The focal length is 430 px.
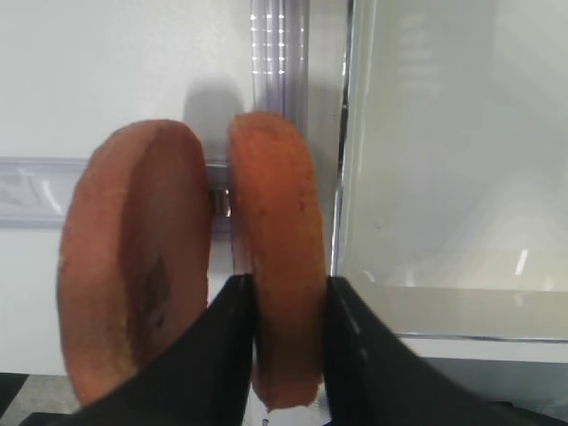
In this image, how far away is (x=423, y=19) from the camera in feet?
0.539

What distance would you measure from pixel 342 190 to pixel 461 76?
6.6 cm

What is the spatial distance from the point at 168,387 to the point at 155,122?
88 millimetres

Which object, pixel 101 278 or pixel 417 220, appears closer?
pixel 101 278

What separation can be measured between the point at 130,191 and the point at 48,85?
104 millimetres

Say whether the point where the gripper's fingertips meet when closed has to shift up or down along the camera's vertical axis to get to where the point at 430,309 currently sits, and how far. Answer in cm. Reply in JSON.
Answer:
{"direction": "down", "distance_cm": 2.6}

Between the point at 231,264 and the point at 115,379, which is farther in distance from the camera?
the point at 231,264

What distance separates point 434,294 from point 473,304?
18 mm

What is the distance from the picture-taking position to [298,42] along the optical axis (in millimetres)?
168

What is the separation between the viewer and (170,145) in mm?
133

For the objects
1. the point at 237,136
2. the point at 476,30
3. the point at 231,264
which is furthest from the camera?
the point at 231,264

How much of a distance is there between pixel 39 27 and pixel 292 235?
0.143m

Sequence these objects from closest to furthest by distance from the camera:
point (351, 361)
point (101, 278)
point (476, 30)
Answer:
point (351, 361) < point (101, 278) < point (476, 30)

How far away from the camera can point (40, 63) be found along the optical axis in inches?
7.00

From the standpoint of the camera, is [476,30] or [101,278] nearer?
[101,278]

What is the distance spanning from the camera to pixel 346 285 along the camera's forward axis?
109 millimetres

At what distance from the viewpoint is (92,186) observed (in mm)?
109

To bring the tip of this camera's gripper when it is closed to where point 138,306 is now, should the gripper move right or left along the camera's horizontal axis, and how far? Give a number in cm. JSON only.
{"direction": "left", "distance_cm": 3.8}

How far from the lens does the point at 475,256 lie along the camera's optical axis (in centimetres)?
20.5

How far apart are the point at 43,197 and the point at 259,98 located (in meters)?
0.111

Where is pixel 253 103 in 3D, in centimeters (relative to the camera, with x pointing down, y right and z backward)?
(-3.7, -1.3, -17.9)

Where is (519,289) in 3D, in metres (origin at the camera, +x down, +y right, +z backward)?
(0.047, 0.113, -0.211)

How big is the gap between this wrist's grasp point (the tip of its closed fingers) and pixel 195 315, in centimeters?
5.5

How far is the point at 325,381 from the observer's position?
11.2cm

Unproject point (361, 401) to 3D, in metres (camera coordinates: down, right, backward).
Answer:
(0.033, 0.012, -0.069)

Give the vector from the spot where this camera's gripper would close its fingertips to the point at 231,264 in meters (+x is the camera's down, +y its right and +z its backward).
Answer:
(0.007, -0.027, -0.092)

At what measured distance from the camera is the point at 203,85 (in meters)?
0.178
